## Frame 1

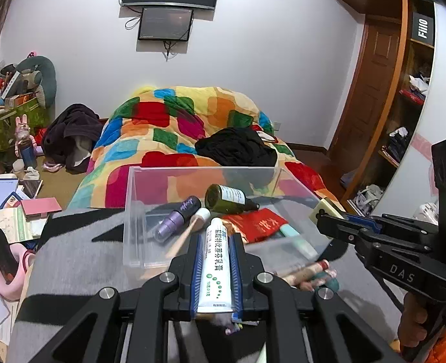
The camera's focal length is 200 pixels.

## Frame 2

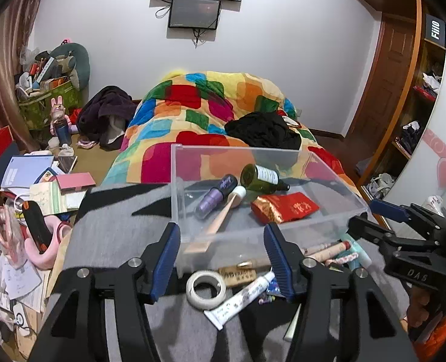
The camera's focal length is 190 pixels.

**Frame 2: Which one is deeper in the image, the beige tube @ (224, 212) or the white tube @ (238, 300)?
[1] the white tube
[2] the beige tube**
2

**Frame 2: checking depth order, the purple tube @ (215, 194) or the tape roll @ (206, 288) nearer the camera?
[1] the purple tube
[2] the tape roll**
2

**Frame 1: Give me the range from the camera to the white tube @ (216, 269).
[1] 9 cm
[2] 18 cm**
1

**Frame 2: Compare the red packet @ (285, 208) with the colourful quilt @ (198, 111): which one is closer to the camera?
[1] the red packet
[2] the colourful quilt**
1

